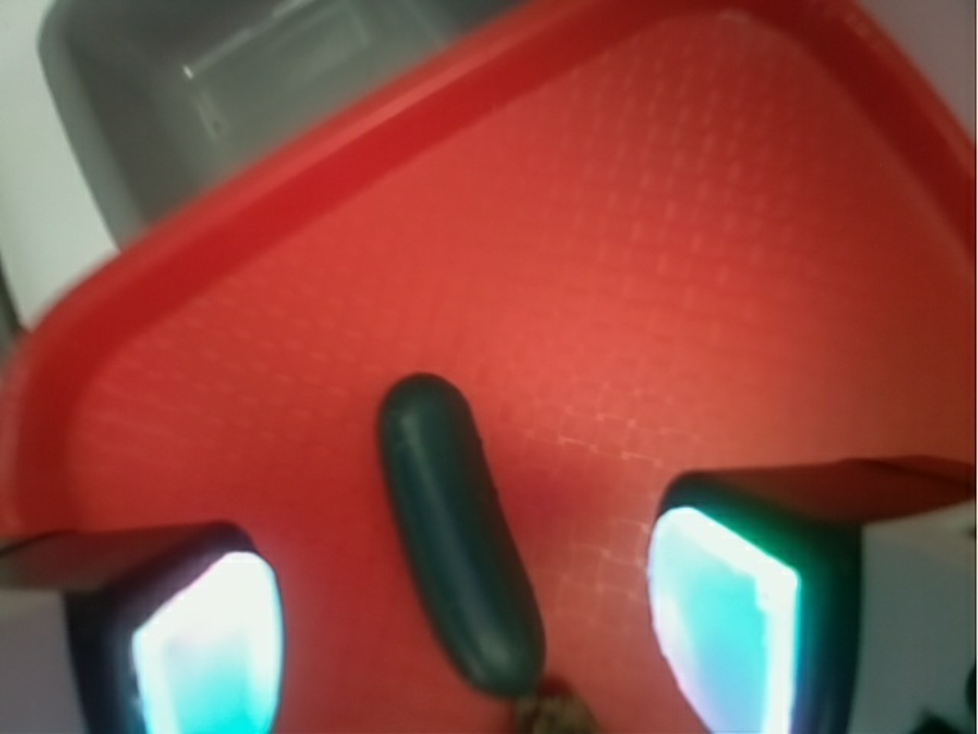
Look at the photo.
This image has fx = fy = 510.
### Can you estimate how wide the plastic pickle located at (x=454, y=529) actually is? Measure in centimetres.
2.3 cm.

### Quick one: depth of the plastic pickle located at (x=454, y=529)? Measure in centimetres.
10.8 cm.

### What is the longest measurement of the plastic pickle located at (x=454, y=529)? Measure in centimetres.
7.2 cm.

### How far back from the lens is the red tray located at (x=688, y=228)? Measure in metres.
0.136 m.

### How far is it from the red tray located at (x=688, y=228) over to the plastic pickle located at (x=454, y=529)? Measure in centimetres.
10.1 cm.

